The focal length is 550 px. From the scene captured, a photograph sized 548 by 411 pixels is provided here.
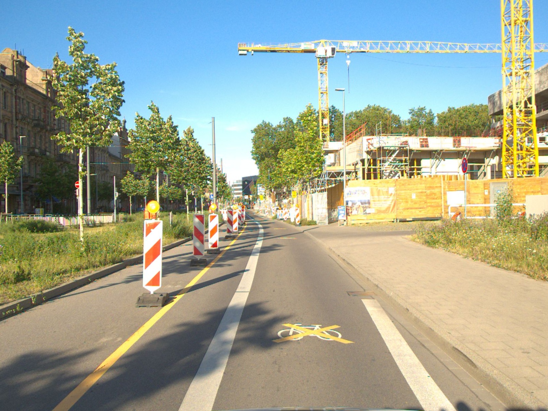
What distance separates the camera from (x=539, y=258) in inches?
419

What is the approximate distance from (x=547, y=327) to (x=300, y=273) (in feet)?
23.3

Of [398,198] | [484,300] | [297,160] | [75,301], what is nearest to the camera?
[484,300]

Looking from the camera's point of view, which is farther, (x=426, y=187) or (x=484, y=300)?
(x=426, y=187)

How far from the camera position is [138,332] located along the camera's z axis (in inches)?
278

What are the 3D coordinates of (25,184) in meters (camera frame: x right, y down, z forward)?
(-31.43, -2.53, 71.33)

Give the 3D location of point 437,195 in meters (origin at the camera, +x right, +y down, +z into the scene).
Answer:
(10.78, -0.63, 35.96)

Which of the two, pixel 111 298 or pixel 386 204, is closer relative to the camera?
pixel 111 298

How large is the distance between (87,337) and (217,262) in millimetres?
8637

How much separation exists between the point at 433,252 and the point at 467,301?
757cm

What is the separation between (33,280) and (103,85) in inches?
292

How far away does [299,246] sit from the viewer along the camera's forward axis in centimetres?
2126

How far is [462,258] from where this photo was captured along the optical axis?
1367 centimetres

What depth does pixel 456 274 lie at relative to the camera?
11.0m

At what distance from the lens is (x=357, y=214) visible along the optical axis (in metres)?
36.1

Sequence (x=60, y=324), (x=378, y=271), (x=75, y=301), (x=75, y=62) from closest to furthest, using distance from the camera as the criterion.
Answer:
(x=60, y=324)
(x=75, y=301)
(x=378, y=271)
(x=75, y=62)

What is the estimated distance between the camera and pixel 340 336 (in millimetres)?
6701

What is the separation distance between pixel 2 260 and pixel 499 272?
1169cm

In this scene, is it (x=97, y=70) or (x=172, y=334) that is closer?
(x=172, y=334)

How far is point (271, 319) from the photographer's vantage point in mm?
7794

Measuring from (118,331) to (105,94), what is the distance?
396 inches

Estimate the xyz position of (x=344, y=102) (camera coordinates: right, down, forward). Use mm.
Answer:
(4684, -6491, 36437)

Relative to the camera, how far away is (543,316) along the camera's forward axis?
273 inches
